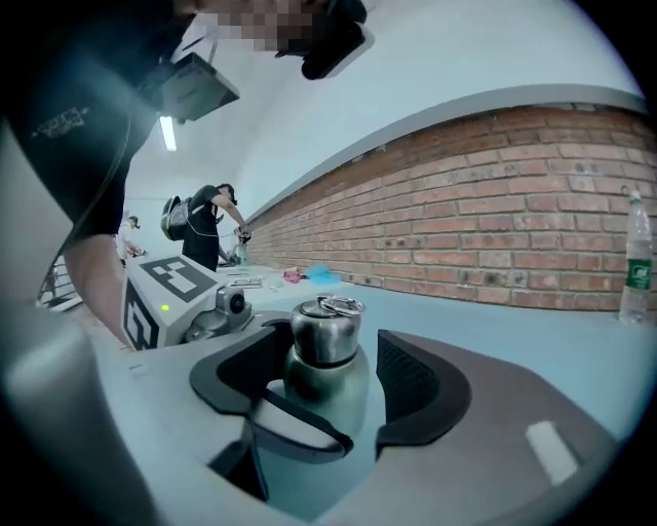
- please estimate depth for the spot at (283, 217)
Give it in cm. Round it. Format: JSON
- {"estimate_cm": 138}
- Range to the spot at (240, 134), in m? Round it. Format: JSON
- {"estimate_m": 1.95}
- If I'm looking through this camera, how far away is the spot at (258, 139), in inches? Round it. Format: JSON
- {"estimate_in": 71}
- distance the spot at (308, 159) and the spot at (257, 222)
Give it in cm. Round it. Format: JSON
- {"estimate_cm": 137}
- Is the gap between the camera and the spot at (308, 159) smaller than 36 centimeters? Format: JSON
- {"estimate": false}
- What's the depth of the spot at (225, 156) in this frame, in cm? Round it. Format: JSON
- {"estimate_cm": 246}
